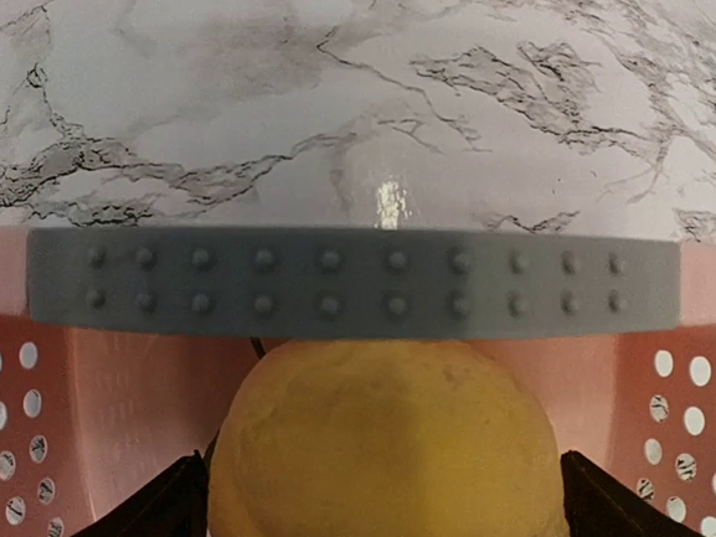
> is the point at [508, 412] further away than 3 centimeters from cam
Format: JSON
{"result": true}
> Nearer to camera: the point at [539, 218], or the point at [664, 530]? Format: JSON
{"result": "point at [664, 530]"}
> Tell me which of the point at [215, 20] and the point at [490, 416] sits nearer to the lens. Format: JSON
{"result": "point at [490, 416]"}
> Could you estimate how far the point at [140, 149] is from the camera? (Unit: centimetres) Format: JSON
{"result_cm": 12}
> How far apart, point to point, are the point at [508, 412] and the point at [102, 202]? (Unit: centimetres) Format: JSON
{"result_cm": 13}
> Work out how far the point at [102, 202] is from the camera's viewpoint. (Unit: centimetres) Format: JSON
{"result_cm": 12}
